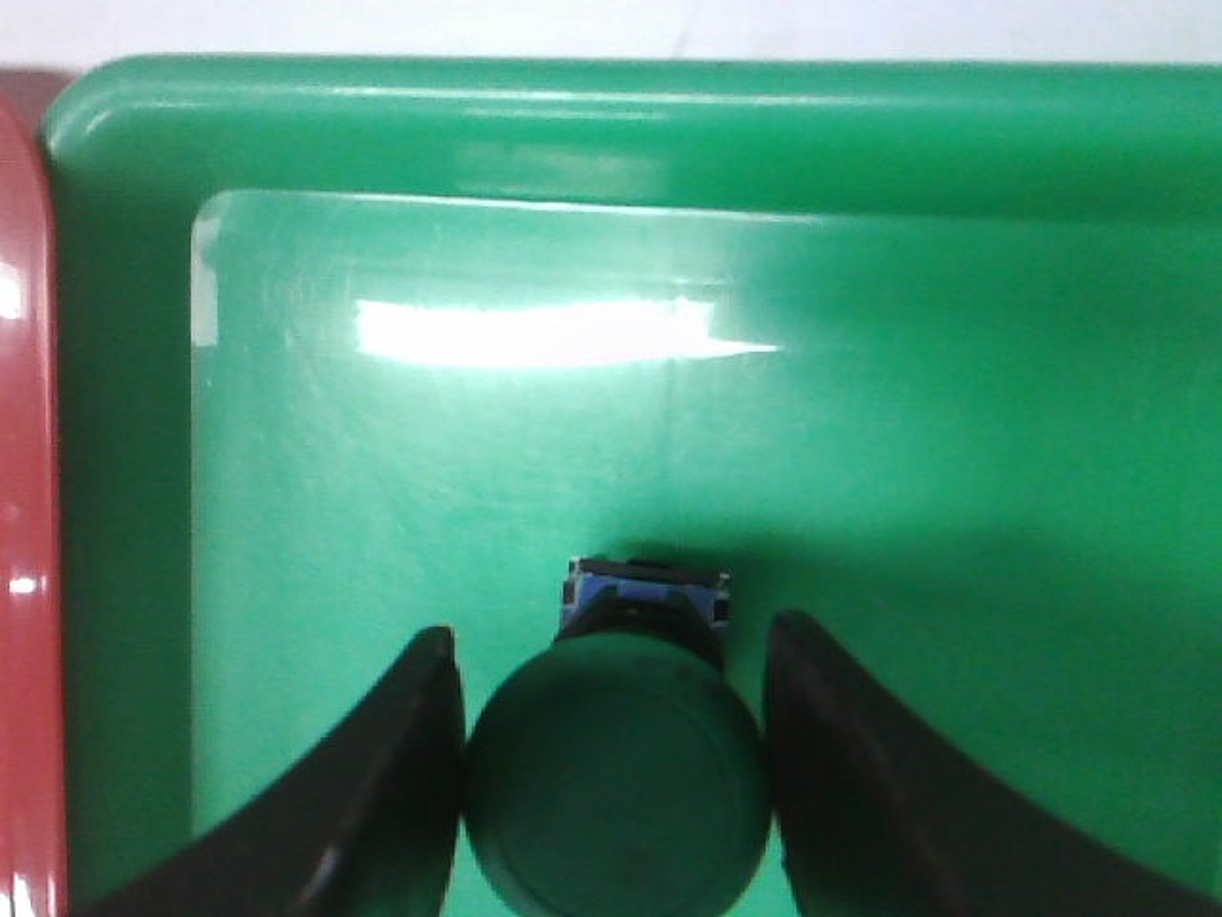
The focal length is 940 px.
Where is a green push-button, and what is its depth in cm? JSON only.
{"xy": [617, 784], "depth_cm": 10.6}
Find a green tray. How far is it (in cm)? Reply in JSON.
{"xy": [965, 467], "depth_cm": 17.6}
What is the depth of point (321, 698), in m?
0.206
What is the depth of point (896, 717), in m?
0.088
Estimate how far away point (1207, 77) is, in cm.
13.8
